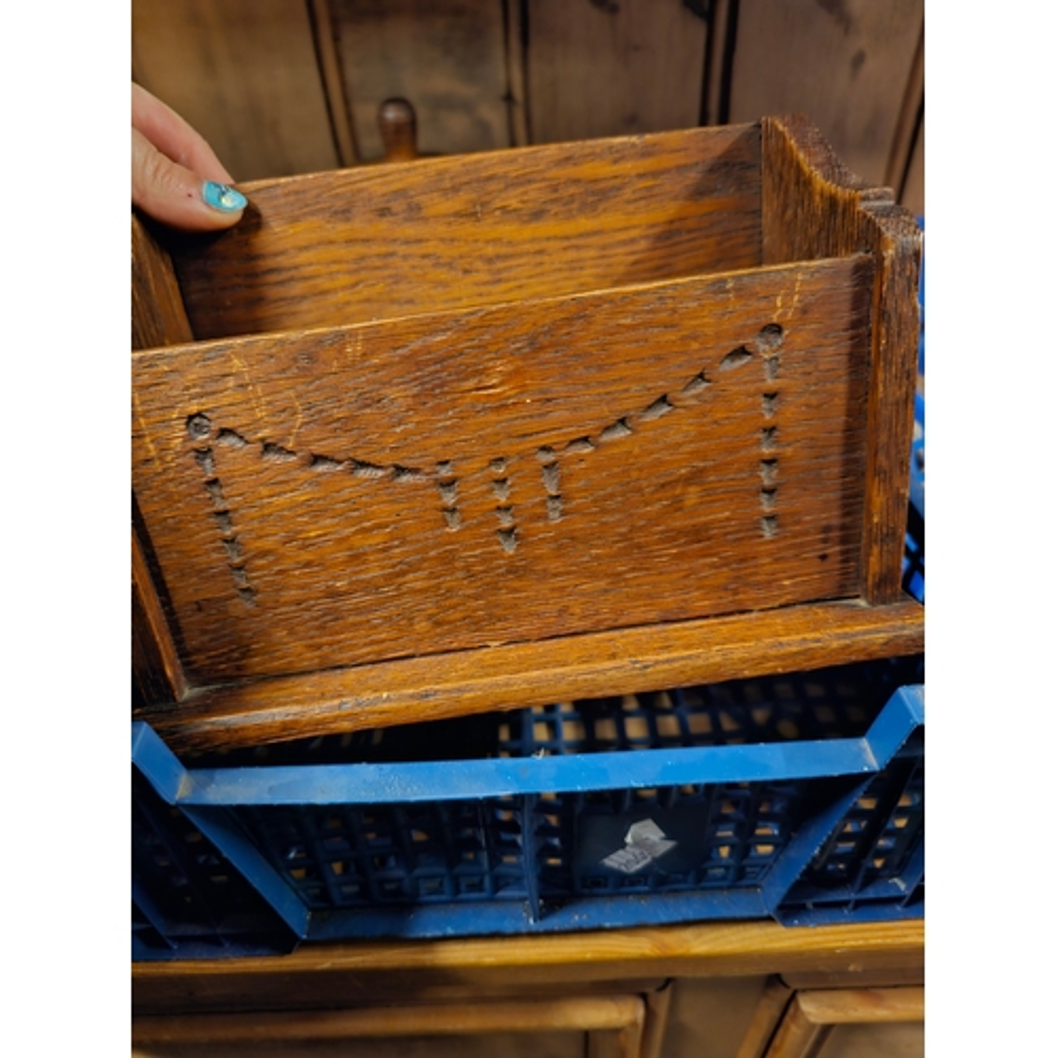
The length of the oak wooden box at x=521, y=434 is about 24 centimetres.
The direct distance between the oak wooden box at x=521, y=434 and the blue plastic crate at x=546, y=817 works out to 14 centimetres.
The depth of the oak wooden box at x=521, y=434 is 33 centimetres.
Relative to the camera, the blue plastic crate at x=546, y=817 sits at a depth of 39 centimetres.
